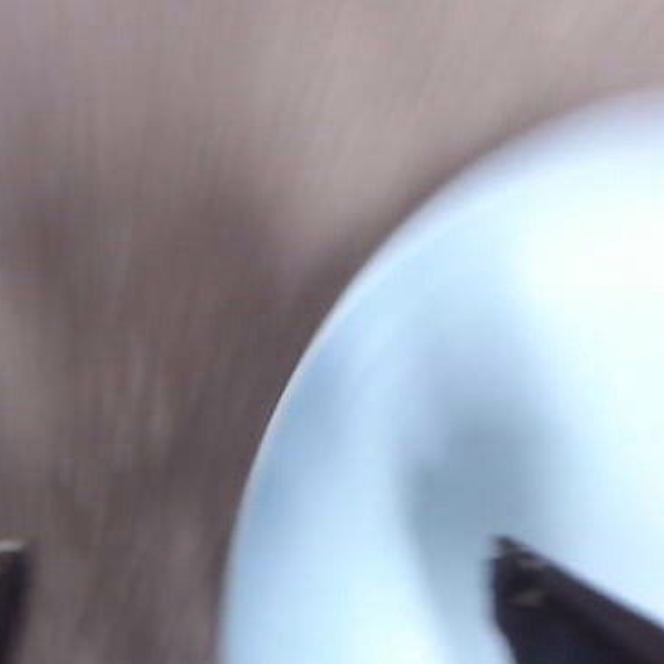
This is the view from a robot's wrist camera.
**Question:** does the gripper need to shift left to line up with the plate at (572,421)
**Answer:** no

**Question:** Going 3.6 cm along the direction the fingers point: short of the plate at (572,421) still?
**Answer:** yes

